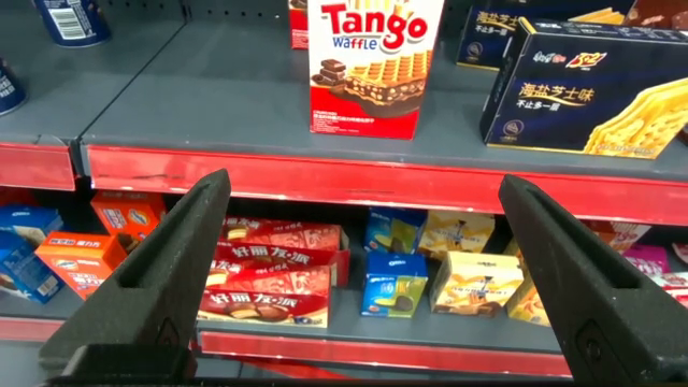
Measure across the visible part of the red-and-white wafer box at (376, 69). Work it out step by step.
Actual span ≈ 8.9 cm
Edge pixels: (310, 69), (429, 69)
Span in pixels = 429 - 310 = 119 px
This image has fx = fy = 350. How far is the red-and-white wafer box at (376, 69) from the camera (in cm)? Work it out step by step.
Depth = focal length × actual span / span in pixels = 350 × 8.9 / 119 = 26.2 cm
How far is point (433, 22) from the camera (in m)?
0.237
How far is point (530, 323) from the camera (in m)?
0.599
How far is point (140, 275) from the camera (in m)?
0.078
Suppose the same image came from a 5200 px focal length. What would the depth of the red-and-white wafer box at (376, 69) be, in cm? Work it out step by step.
Depth = focal length × actual span / span in pixels = 5200 × 8.9 / 119 = 388.9 cm
